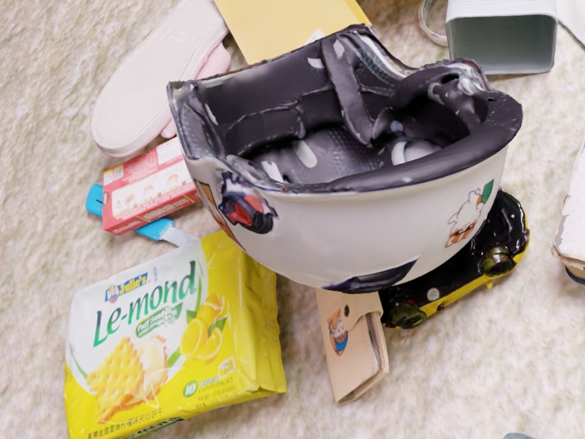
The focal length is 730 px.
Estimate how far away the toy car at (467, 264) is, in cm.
59.0
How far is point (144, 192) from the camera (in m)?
0.770
